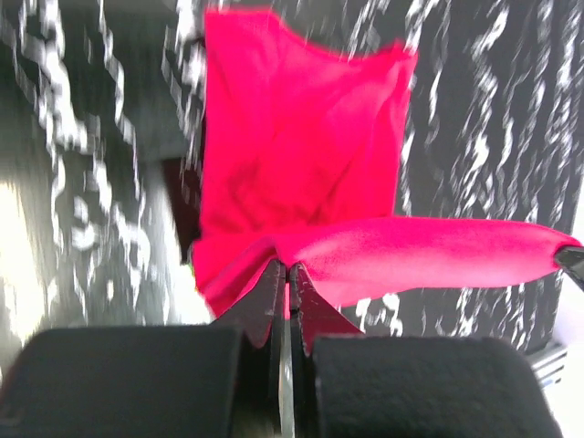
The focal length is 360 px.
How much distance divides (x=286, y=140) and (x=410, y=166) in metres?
0.161

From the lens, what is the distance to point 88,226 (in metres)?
0.268

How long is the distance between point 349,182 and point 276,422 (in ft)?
0.977

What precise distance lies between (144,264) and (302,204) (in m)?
0.148

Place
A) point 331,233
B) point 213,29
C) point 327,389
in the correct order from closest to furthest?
1. point 327,389
2. point 331,233
3. point 213,29

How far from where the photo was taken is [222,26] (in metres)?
0.274

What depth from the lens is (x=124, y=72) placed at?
0.256 metres

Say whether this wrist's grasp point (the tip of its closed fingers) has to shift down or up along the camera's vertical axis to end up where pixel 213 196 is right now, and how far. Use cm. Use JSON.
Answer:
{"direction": "up", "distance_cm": 4.1}

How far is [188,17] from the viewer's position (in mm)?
266

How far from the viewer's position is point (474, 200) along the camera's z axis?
464 mm

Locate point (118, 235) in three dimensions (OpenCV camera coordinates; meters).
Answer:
(-0.138, 0.011, 0.279)

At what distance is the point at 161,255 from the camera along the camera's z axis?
0.978ft

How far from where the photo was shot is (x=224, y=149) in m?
0.296

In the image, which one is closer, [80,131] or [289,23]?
[80,131]

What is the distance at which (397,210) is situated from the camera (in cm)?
40.6

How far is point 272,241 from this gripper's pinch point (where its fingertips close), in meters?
0.017

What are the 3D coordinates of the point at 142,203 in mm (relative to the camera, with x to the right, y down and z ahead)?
(-120, -15, 282)

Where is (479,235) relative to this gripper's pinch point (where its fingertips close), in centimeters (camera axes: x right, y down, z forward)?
(11.6, -1.1, 6.7)

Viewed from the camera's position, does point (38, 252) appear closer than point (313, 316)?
No

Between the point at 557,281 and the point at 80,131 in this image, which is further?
the point at 557,281

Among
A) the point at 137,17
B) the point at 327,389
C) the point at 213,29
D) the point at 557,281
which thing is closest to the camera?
the point at 327,389

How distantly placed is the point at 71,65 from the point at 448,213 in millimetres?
416

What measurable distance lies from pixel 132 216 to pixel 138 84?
10.0cm

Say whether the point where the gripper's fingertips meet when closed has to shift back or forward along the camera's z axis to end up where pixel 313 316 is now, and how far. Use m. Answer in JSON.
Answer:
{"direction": "back", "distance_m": 0.063}

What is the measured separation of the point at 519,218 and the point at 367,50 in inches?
14.00

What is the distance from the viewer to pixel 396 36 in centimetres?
35.3

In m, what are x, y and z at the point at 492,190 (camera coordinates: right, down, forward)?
(0.268, -0.043, 0.477)
